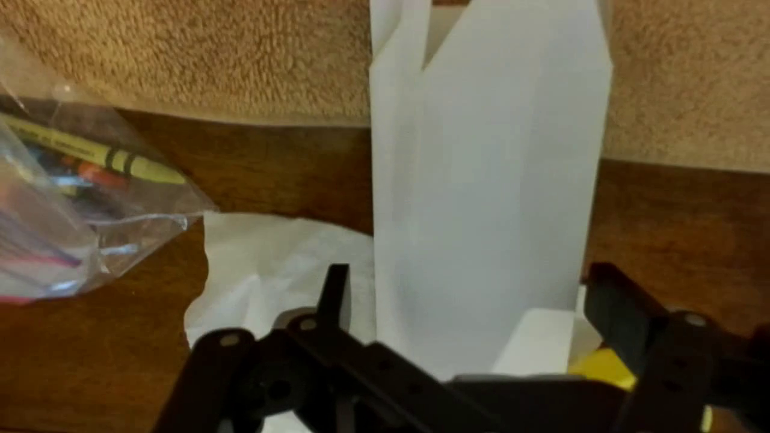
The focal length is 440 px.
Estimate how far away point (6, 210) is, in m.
0.172
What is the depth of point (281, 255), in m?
0.184
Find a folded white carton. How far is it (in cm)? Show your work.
Pixel: (486, 180)
Edge pixels: (373, 190), (595, 190)
Size in pixels = 595 − 373 = 222 px
True size ≈ 7.6 cm
Depth = focal length × true size / size in pixels = 440 × 7.6 / 222 = 15.1 cm
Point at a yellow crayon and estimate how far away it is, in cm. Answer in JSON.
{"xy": [83, 147], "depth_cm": 16.8}
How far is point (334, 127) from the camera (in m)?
0.171
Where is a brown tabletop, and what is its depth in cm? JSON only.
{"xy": [289, 171], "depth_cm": 17.8}
